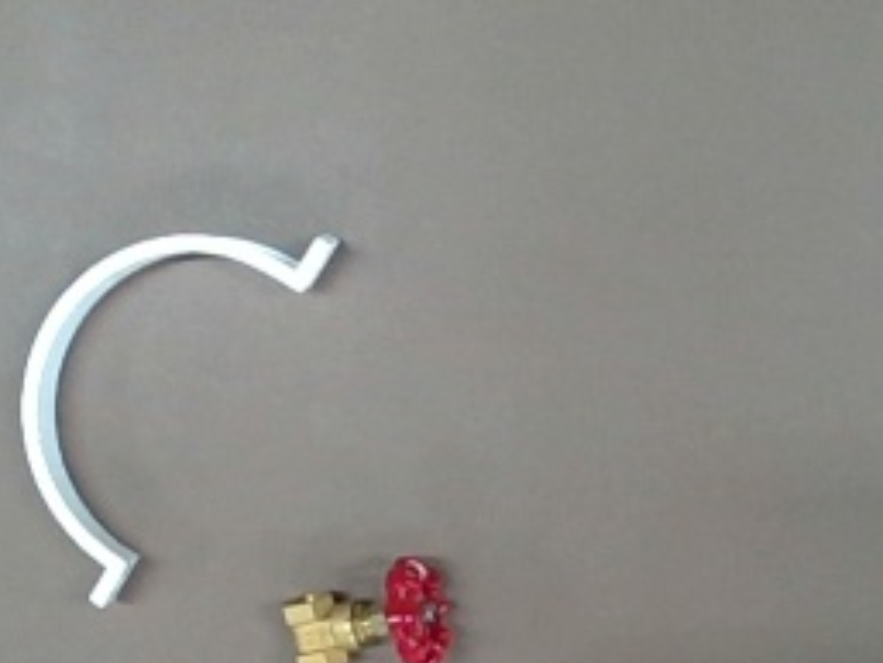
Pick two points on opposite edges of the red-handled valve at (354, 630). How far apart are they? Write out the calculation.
True size: about 7.4 cm
Edge pixels: (295, 646), (451, 604)
Size in the image = sqrt((451 - 295)^2 + (646 - 604)^2) = 162 px
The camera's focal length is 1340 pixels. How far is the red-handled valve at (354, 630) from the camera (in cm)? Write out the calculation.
Distance from the camera = focal length * true size / size in the image = 1340 * 7.4 / 162 = 61.2 cm
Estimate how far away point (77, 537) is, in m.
0.611
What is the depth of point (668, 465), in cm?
61.3
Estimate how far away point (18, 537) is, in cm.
63.9
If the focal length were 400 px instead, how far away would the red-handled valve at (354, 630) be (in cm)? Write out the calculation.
Distance from the camera = focal length * true size / size in the image = 400 * 7.4 / 162 = 18.3 cm
